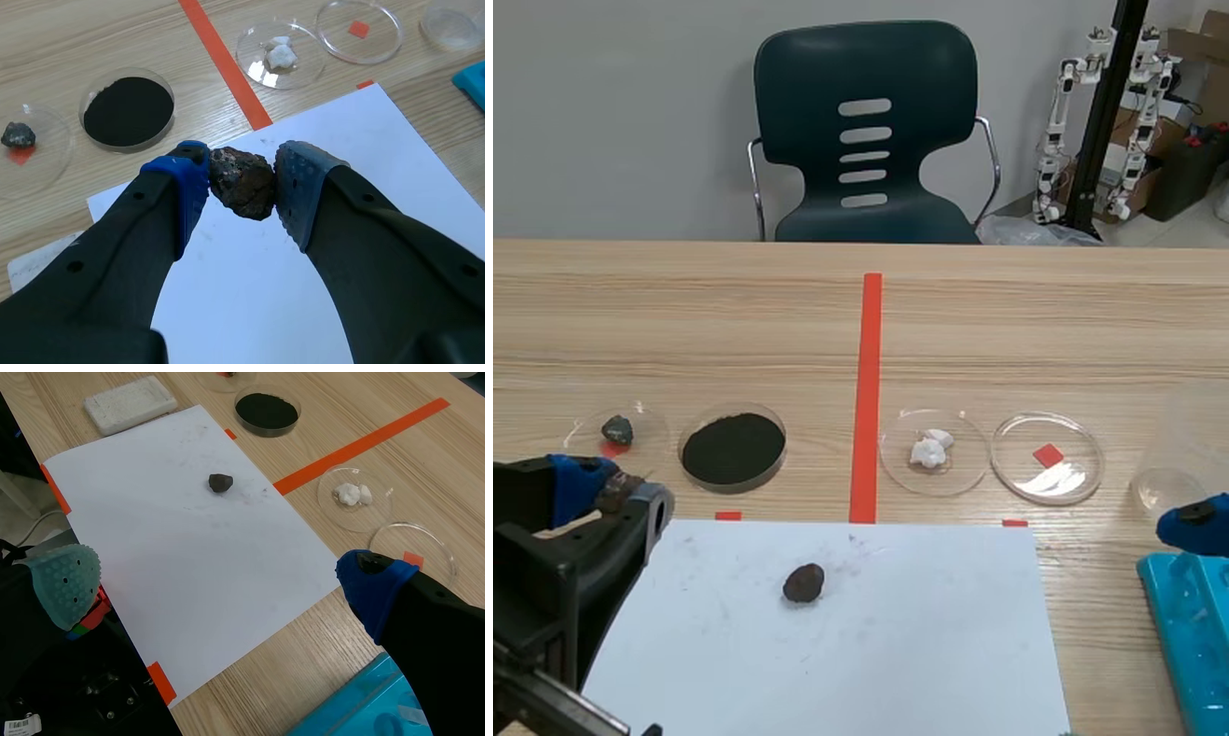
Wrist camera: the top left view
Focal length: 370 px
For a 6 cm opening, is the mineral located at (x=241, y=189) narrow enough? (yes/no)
Yes
